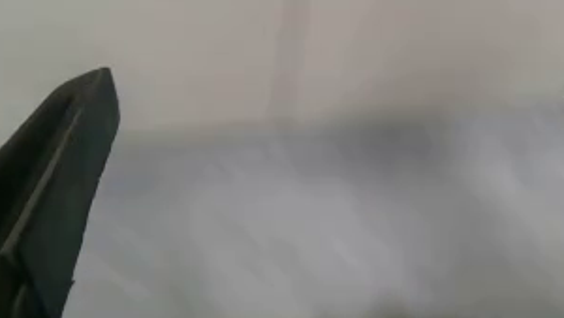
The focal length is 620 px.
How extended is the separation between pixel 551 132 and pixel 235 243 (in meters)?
0.58

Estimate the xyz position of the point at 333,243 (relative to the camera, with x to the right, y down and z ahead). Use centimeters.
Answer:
(7.7, 12.6, 92.9)

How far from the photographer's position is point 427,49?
75.7 cm

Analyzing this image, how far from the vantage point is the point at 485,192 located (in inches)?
38.90

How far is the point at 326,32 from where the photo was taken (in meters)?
0.69

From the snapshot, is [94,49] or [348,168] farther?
[348,168]

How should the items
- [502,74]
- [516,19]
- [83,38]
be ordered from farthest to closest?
[502,74], [516,19], [83,38]

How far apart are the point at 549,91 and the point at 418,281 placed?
0.36m

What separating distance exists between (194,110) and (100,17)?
0.21 m

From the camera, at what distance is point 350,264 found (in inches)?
36.16

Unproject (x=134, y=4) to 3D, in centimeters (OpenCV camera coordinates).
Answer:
(-14.4, -15.0, 59.0)

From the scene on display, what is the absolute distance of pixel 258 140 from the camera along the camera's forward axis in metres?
0.99

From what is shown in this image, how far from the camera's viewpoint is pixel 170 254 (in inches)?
35.38

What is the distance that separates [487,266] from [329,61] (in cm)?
42.5

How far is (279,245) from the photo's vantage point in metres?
0.92

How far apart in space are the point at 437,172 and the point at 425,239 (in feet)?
0.39

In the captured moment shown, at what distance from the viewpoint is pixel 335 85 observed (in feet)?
2.61

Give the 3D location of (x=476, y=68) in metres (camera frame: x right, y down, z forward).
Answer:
(0.266, -0.124, 0.824)

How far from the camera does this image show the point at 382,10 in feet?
2.19

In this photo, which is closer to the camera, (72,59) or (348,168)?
(72,59)

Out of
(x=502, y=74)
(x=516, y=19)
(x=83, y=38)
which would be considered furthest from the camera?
(x=502, y=74)

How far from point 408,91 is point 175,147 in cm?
37.3

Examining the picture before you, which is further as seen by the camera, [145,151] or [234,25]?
[145,151]
